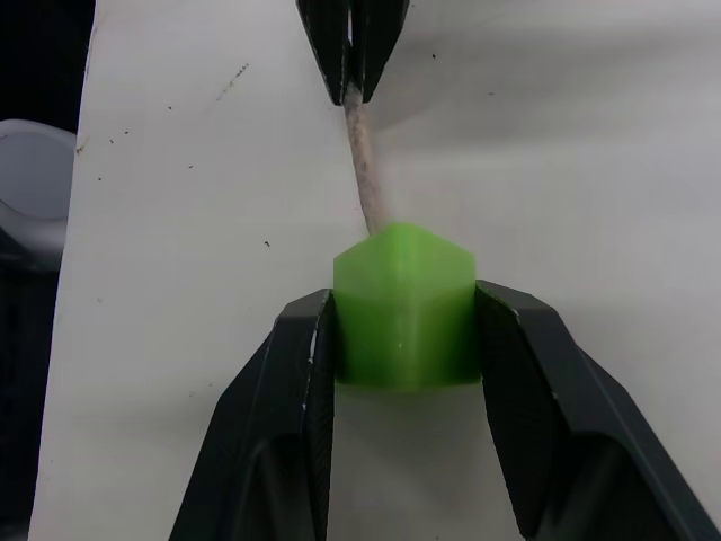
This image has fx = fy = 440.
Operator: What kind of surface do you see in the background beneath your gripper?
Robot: It is a plain, whitish flat surface with small dark specks and marks.
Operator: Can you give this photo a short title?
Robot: Black grippers holding a green piece and thin stick
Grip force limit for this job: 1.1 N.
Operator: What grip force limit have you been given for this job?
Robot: The grip force limit is 1.1 N.
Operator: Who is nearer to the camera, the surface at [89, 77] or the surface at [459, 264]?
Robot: surface at [459, 264]
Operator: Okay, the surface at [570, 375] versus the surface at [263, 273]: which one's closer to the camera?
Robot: surface at [570, 375]
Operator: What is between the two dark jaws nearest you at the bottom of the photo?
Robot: A bright green block
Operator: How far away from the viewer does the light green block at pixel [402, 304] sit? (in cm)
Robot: 7.9
